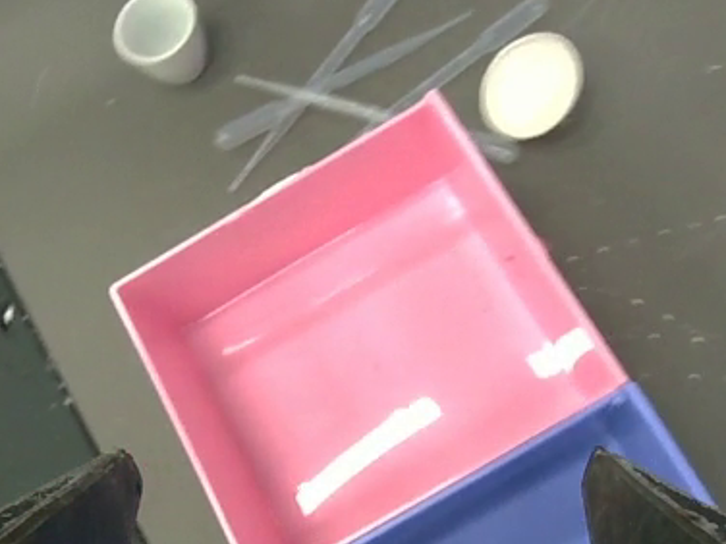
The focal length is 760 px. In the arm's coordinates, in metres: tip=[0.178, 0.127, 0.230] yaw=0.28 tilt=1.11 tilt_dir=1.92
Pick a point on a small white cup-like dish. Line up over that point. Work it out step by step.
Small white cup-like dish: pixel (157, 29)
Where the gripper would land: (418, 512)
Error right in the picture ≈ -0.146 m
Error up in the picture ≈ 0.268 m
Picture right, in the arm's axes = (cos(yaw), sin(yaw)) = (cos(0.28), sin(0.28)) = (0.961, 0.276)
Picture up, in the arm's axes = (-sin(yaw), cos(yaw)) = (-0.276, 0.961)
Move = error right * picture right + error up * picture up = -0.146 * (0.961, 0.276) + 0.268 * (-0.276, 0.961) = (-0.214, 0.217) m
New position = tip + move = (0.178, 0.127) + (-0.214, 0.217) = (-0.036, 0.344) m
Length of the move = sqrt((-0.214)^2 + 0.217^2) = 0.305 m
Lined up before moving (within 0.02 m)? 0.305 >= 0.02, so no
